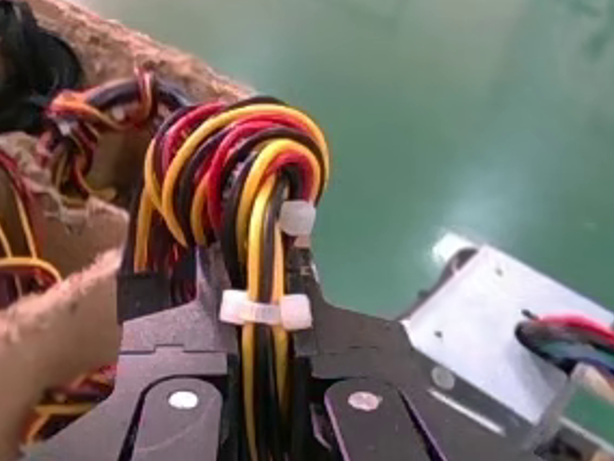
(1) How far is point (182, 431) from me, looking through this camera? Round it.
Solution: 11 centimetres
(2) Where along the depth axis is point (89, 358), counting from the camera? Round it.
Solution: 31 centimetres
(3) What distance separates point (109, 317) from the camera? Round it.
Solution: 31 centimetres
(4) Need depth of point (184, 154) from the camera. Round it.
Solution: 15 centimetres
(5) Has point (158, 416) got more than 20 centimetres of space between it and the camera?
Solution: No
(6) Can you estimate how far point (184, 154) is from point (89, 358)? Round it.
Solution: 17 centimetres
